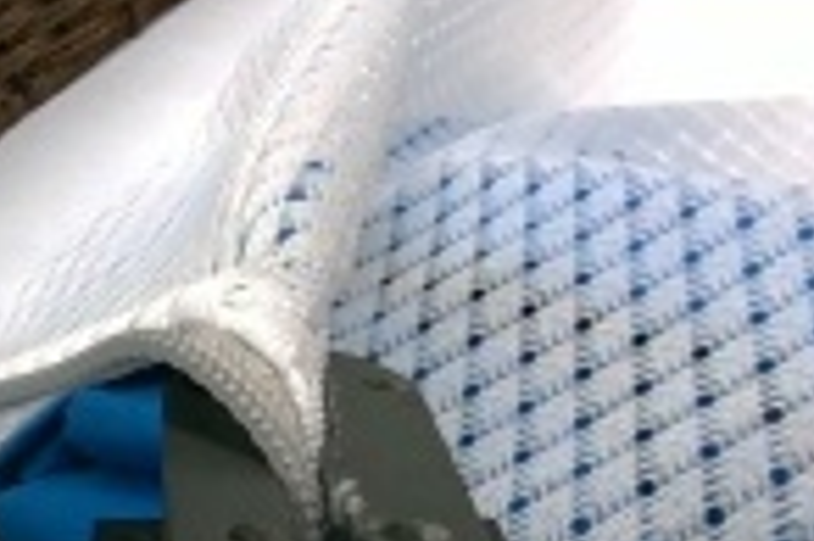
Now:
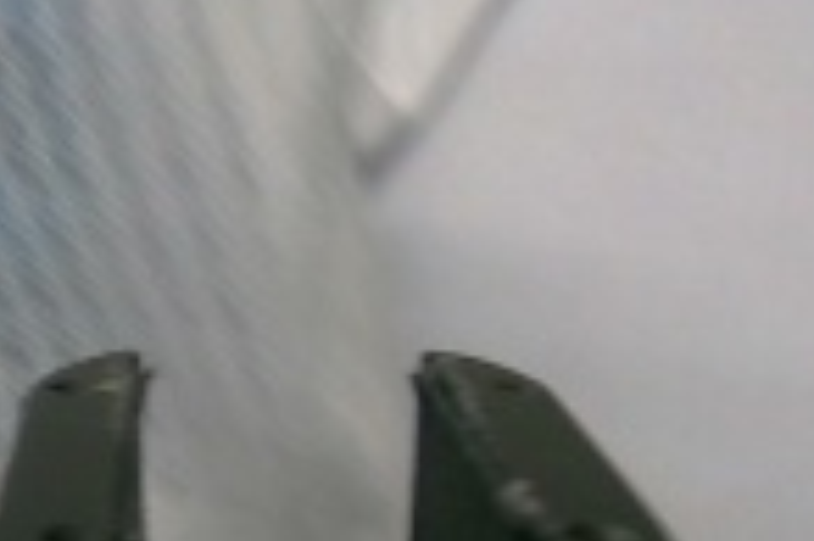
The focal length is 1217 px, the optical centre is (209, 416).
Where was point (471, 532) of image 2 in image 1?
on the gripper
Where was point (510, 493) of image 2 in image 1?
on the gripper
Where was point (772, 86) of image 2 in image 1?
out of view
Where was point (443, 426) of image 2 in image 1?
on the gripper
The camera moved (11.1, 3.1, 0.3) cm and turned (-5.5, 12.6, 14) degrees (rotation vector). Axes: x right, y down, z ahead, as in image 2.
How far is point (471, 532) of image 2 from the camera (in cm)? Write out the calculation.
Match in image 1: it moves with the camera, so can't triangulate
Estimated depth ≈ 8.8 cm
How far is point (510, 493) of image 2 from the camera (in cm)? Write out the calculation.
Match in image 1: it moves with the camera, so can't triangulate
Estimated depth ≈ 8.2 cm
